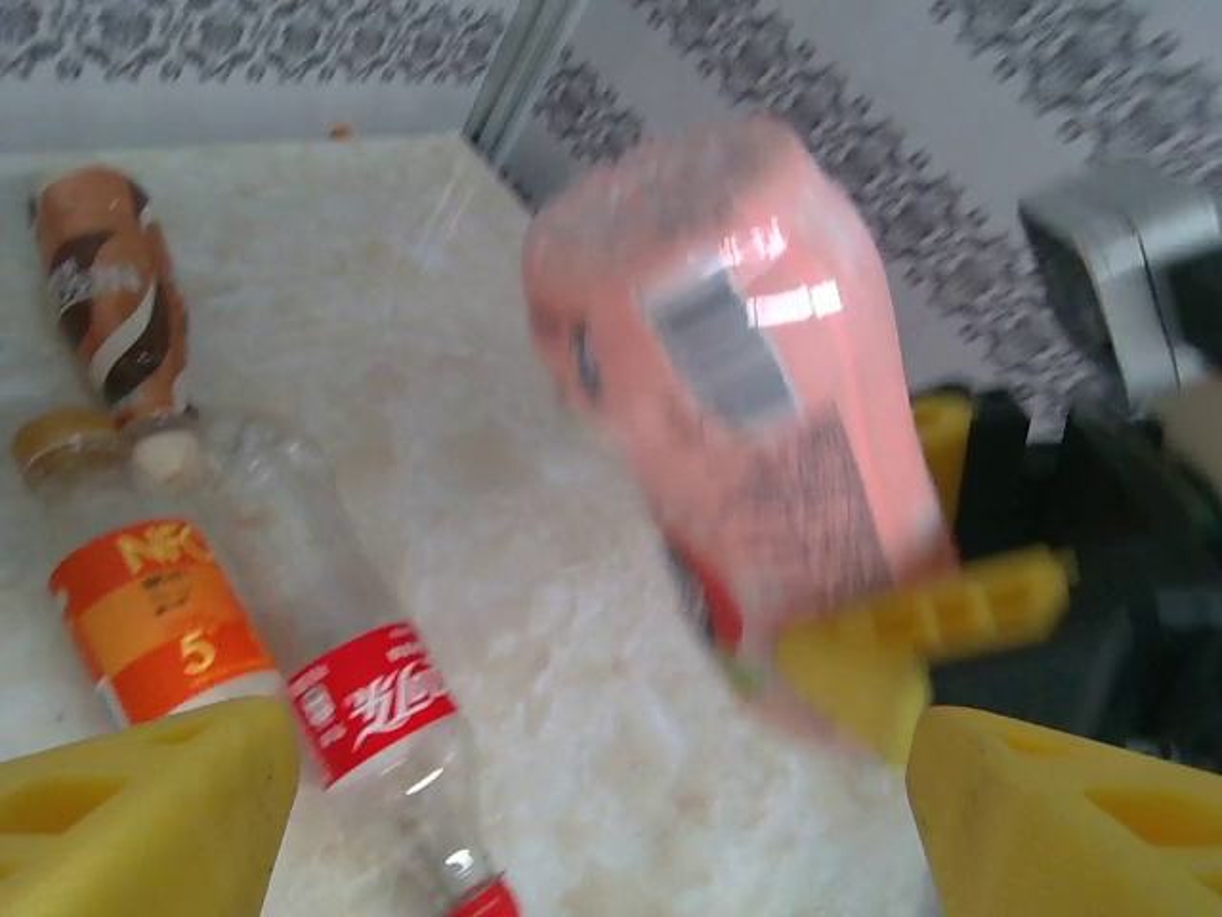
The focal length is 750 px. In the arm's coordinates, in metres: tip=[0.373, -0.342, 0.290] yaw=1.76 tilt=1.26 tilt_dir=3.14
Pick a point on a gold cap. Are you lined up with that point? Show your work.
Gold cap: at (52, 430)
Going straight down, the gripper lands: below the picture
Gap right in the picture ≈ -0.134 m
Gap up in the picture ≈ 0.183 m
Picture right, in the arm's axes = (cos(yaw), sin(yaw)) = (cos(1.76), sin(1.76)) = (-0.188, 0.982)
Picture up, in the arm's axes = (-sin(yaw), cos(yaw)) = (-0.982, -0.188)
Move = gap right * picture right + gap up * picture up = -0.134 * (-0.188, 0.982) + 0.183 * (-0.982, -0.188) = (-0.155, -0.166) m
New position = tip + move = (0.373, -0.342) + (-0.155, -0.166) = (0.218, -0.508) m
Distance to move = sqrt((-0.155)^2 + (-0.166)^2) = 0.227 m
Lined up (within 0.02 m)? 0.227 >= 0.02, so no
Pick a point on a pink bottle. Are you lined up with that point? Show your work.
Pink bottle: at (711, 297)
Going straight down, the gripper lands: below the picture
Gap right in the picture ≈ 0.005 m
Gap up in the picture ≈ 0.066 m
Picture right, in the arm's axes = (cos(yaw), sin(yaw)) = (cos(1.76), sin(1.76)) = (-0.188, 0.982)
Picture up, in the arm's axes = (-sin(yaw), cos(yaw)) = (-0.982, -0.188)
Move = gap right * picture right + gap up * picture up = 0.005 * (-0.188, 0.982) + 0.066 * (-0.982, -0.188) = (-0.066, -0.007) m
New position = tip + move = (0.373, -0.342) + (-0.066, -0.007) = (0.307, -0.349) m
Distance to move = sqrt((-0.066)^2 + (-0.007)^2) = 0.066 m
Lined up (within 0.02 m)? 0.066 >= 0.02, so no
